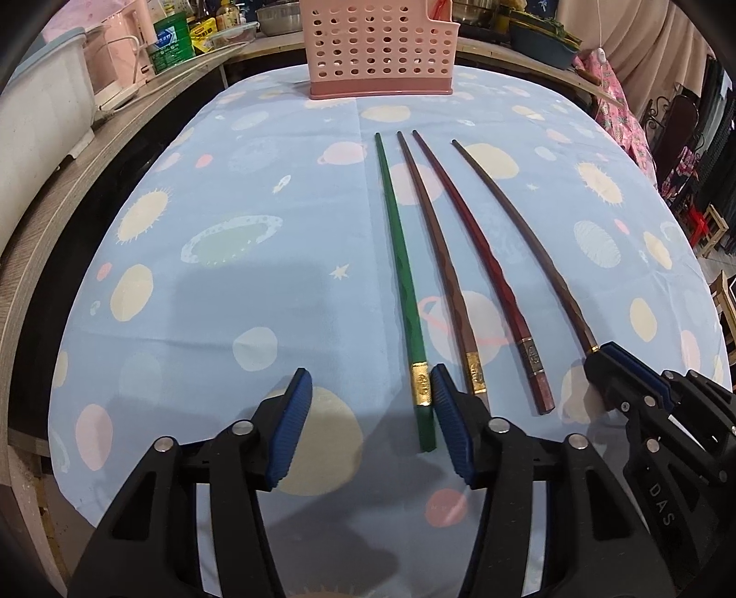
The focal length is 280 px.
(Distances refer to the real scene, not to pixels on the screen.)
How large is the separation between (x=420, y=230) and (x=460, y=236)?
0.025 m

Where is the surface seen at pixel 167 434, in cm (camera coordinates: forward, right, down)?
(10.8, -10.6, 7.2)

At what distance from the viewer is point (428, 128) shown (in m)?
0.231

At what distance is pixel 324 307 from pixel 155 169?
0.279 meters

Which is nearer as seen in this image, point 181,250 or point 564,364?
point 564,364

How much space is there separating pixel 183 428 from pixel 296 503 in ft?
0.226

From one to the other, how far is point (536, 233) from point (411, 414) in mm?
144

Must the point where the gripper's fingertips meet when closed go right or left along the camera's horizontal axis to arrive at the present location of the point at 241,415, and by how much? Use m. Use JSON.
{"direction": "left", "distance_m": 0.060}

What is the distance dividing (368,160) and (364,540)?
0.790 feet

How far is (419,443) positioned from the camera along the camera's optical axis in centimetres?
11.0

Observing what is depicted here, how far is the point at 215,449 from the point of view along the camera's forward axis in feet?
0.207

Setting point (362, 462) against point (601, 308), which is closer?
point (362, 462)

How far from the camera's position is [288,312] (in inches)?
5.60

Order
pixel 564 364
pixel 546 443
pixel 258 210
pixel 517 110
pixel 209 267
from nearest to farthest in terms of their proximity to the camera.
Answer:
pixel 546 443 → pixel 564 364 → pixel 209 267 → pixel 258 210 → pixel 517 110

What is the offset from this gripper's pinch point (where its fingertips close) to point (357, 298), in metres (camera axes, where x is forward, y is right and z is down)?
(0.015, -0.006, -0.035)

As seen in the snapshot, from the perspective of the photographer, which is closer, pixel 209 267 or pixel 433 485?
pixel 433 485

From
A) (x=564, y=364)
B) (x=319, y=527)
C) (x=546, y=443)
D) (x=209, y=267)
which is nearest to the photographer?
(x=546, y=443)

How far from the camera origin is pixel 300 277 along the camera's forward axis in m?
0.153

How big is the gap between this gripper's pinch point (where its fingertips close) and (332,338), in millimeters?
24

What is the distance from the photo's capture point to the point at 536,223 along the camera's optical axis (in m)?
0.171

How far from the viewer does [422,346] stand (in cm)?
13.0

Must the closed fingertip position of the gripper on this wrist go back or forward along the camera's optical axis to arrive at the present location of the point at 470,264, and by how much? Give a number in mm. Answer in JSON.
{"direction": "forward", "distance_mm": 24}

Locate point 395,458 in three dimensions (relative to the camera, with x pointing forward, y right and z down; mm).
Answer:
(108, 11, 69)

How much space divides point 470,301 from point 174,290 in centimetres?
17.9

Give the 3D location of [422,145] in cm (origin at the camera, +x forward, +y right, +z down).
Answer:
(21.2, 4.5, -12.9)

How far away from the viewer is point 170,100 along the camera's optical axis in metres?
0.243

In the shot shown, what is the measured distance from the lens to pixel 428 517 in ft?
0.306
